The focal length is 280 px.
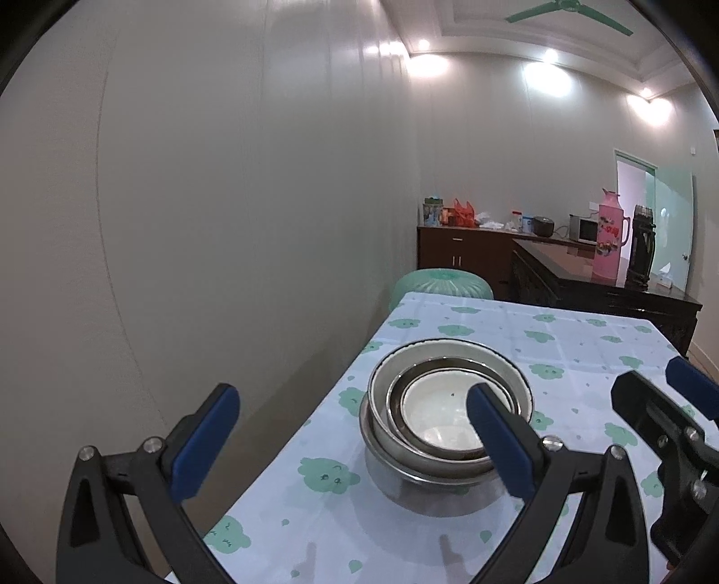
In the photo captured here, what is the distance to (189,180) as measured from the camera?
1.231 ft

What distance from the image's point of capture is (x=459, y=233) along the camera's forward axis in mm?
2504

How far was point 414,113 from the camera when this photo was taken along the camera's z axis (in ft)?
7.753

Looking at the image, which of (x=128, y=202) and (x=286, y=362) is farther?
(x=286, y=362)

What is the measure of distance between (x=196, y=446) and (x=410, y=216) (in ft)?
7.947

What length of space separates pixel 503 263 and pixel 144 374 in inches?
111.96

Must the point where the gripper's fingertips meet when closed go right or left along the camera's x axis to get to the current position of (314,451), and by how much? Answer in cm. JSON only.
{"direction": "left", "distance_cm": 4.1}

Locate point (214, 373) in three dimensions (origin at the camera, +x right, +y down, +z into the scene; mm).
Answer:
(-269, 129, 482)

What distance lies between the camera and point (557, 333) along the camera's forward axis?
467mm

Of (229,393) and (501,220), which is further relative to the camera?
(501,220)

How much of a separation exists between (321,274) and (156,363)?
0.592 m

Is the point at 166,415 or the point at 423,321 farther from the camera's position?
the point at 423,321

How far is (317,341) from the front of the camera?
888mm

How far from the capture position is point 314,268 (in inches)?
32.55

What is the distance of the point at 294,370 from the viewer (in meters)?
0.761

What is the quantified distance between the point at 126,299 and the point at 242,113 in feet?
1.430

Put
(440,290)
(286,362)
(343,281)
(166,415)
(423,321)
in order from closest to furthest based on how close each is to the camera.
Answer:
(166,415) → (423,321) → (286,362) → (343,281) → (440,290)

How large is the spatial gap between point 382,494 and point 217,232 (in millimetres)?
491

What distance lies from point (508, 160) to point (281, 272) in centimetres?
290.5

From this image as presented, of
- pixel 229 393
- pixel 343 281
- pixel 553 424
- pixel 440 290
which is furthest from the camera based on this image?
pixel 440 290

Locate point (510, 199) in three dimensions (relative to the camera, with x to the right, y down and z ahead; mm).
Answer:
(1728, -1173, 2450)

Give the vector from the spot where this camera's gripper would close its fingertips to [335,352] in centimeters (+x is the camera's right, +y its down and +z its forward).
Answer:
(-5.9, 13.4, 89.2)

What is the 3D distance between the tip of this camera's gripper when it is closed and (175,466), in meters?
0.090

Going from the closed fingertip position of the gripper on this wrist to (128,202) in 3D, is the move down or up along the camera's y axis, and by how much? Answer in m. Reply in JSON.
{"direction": "up", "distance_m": 0.186}

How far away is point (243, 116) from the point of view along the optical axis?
450 mm

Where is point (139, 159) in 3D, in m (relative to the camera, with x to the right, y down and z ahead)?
(-0.315, -0.221, 0.273)

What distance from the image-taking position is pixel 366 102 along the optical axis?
107.6 centimetres
